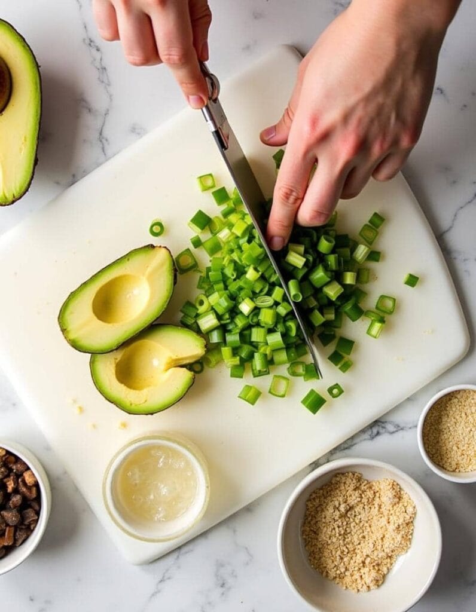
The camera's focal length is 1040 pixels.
Looking through the camera, the chef's knife at x=245, y=182 is about 84.1 cm away.
From the lens, the pile of diced scallion at x=261, y=297 is about 86.9 cm away.
From the viewpoint of this photo, the avocado half with pit cavity at x=118, y=300 is 85.8 cm away.
From where the picture was taken, the point at x=243, y=261 is about 86.2 cm away.
The depth of the point at x=436, y=427 minus the depth of the point at x=403, y=48 comes out to 14.0 cm.
